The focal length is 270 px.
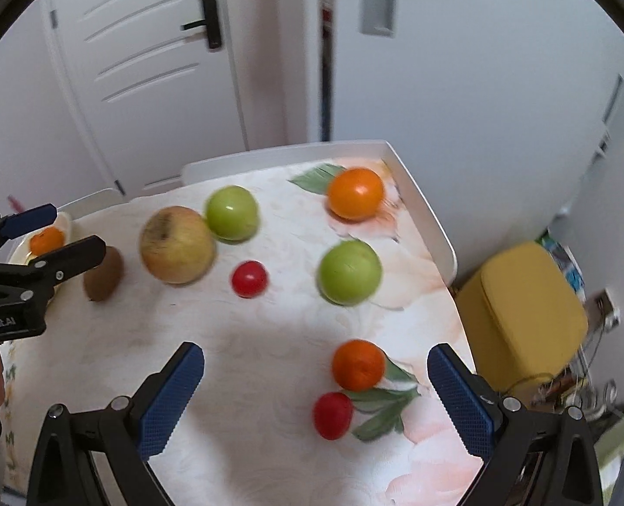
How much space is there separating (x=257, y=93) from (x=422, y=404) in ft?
3.84

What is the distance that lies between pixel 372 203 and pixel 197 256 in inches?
6.61

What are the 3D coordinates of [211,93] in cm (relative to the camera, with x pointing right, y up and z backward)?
(-41.8, 67.7, -92.4)

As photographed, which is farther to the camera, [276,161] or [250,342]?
[276,161]

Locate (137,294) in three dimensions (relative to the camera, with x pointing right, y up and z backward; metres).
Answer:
(-0.179, -0.040, -0.229)

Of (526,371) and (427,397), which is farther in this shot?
(526,371)

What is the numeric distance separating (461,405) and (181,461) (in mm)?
198

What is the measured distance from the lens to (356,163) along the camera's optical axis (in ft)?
1.07

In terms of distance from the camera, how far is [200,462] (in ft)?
0.46

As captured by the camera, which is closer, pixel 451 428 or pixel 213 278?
pixel 451 428

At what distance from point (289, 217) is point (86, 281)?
0.772 feet

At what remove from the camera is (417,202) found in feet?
0.85

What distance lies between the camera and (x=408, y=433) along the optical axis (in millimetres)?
154

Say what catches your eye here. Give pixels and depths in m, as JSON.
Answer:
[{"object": "yellow stool", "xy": [526, 305], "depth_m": 0.541}, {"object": "table", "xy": [426, 222], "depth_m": 0.244}, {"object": "red tomato", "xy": [332, 414], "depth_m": 0.148}]

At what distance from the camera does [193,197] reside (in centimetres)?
30.8

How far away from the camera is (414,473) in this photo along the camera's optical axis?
0.438 feet

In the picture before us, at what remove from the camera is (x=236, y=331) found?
8.22 inches

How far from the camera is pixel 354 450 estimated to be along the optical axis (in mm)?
150
